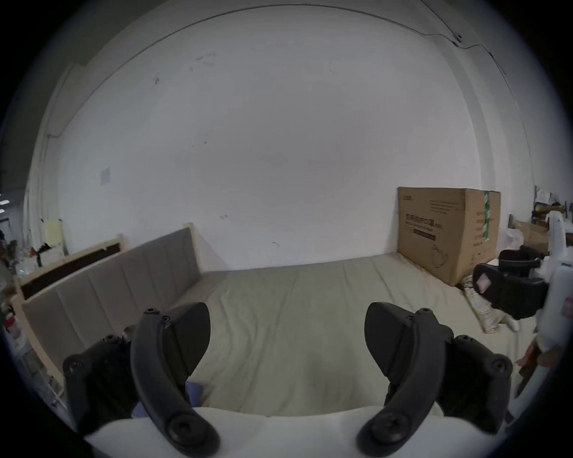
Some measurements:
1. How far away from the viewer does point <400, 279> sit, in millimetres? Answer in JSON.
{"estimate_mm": 763}
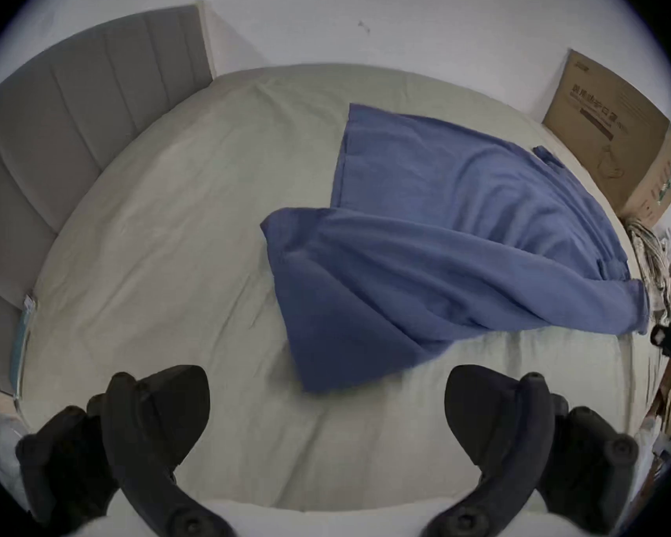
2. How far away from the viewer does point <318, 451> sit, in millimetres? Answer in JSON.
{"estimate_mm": 104}
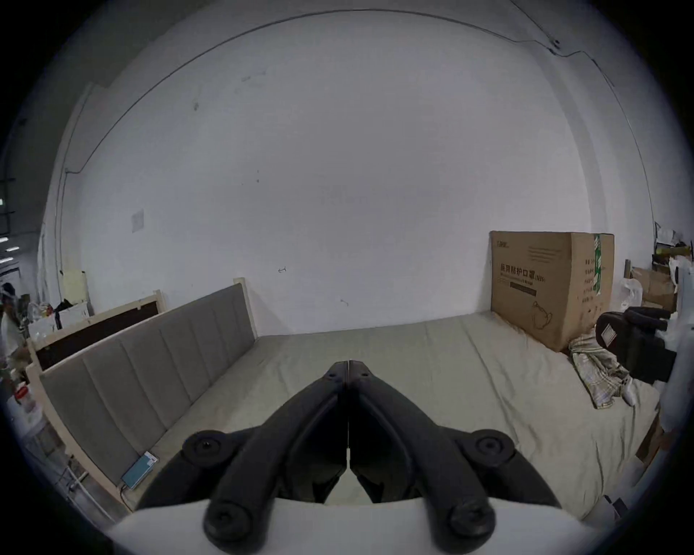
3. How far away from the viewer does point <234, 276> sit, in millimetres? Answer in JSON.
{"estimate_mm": 1152}
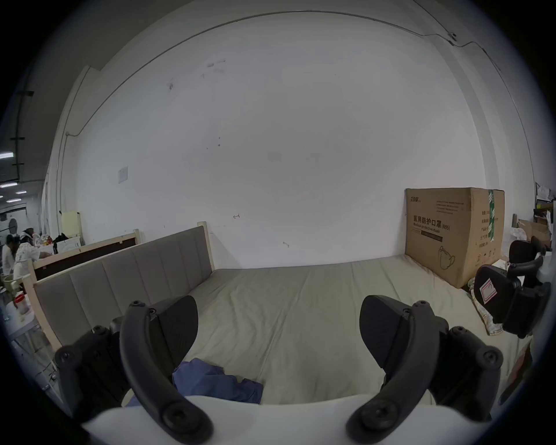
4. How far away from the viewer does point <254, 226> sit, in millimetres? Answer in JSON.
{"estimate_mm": 1137}
